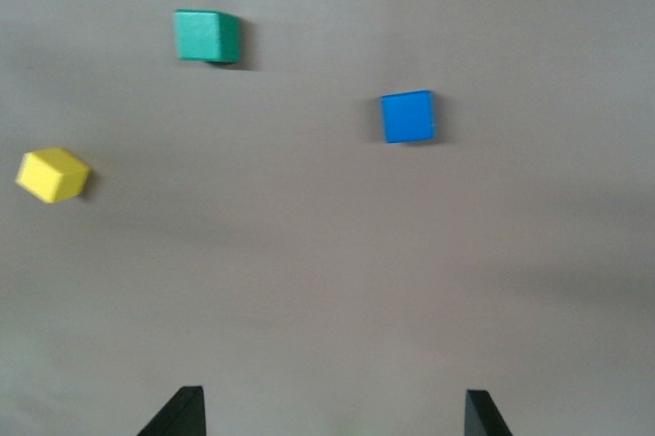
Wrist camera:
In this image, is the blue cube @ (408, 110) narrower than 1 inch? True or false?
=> false
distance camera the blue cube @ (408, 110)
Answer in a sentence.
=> The estimated depth of the blue cube @ (408, 110) from the camera is 18.1 inches.
